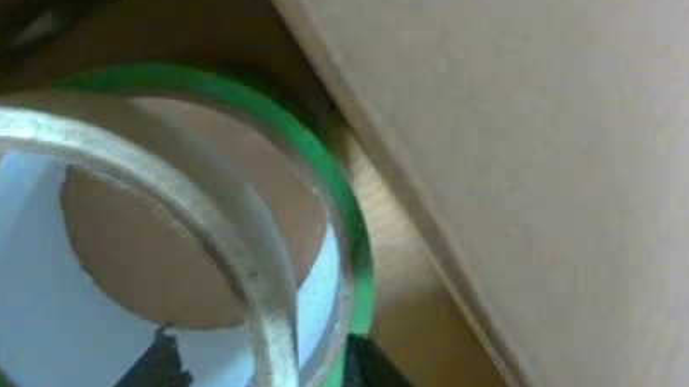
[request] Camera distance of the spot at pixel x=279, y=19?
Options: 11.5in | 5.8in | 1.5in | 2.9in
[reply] 5.8in
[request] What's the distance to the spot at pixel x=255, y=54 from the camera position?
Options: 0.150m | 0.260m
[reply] 0.150m
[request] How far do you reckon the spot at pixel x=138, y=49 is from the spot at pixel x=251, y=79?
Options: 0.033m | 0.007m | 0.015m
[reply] 0.033m
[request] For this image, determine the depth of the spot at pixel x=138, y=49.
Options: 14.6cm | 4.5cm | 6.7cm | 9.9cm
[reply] 14.6cm
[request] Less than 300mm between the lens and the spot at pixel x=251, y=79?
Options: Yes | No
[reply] Yes
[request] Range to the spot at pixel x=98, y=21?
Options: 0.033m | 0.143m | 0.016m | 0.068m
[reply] 0.143m
